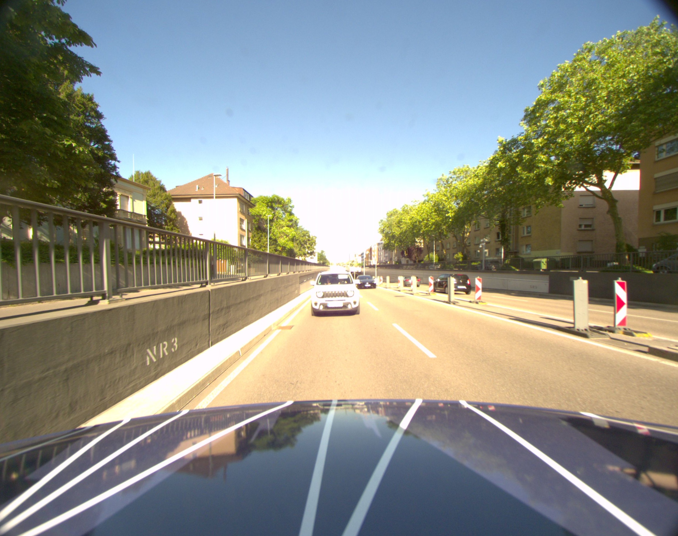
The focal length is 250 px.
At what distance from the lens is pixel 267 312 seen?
8.72m

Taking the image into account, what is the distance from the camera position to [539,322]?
751cm

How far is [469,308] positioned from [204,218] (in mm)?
41998

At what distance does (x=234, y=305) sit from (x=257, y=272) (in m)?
3.07

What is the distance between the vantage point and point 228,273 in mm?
6404

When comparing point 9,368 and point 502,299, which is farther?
point 502,299

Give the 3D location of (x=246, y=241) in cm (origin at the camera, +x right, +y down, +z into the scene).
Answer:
(-1663, -468, 4417)

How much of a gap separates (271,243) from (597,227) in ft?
155

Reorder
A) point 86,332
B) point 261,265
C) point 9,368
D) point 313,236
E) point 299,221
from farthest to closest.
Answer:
point 313,236, point 299,221, point 261,265, point 86,332, point 9,368

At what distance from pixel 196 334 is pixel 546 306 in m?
14.0

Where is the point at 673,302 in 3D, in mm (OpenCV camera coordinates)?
(14055, 1468, 10654)

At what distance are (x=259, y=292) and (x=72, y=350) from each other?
570cm

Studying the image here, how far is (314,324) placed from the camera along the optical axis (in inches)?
321

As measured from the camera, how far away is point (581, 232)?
3136cm

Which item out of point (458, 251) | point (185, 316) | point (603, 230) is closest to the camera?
point (185, 316)

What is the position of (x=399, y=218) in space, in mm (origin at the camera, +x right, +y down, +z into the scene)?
(15973, -13169, 67035)

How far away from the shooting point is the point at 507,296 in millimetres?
16828

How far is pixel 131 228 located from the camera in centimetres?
2678

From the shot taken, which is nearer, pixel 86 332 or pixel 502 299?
pixel 86 332

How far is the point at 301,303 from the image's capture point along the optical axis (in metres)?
13.5

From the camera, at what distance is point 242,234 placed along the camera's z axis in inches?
1674

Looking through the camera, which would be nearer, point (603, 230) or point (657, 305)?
point (657, 305)

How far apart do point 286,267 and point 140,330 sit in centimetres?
1098
